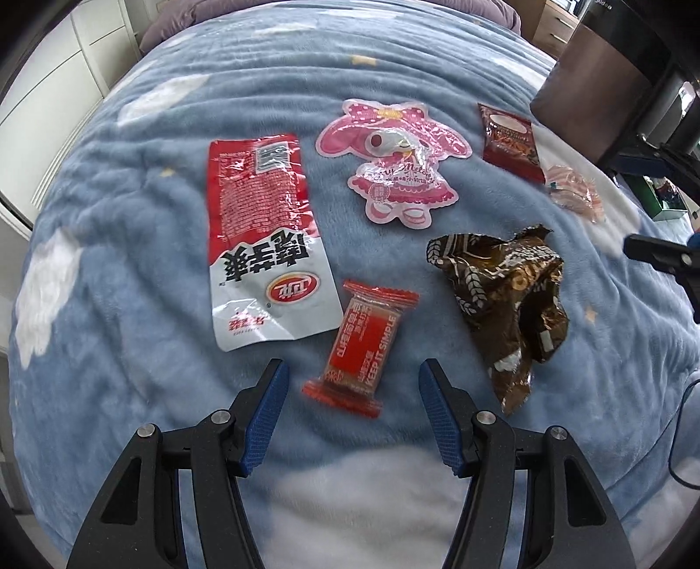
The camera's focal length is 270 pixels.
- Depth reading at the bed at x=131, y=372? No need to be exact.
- 4 inches
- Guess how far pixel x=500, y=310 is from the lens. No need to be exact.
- 4 inches
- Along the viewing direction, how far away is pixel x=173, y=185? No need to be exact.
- 6 inches
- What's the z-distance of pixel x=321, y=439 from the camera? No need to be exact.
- 4 inches
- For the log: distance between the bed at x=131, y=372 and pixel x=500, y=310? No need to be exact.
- 8 inches
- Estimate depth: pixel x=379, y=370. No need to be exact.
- 4 inches
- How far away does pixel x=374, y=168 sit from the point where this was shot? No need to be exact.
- 6 inches
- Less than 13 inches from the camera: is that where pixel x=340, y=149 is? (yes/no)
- Yes
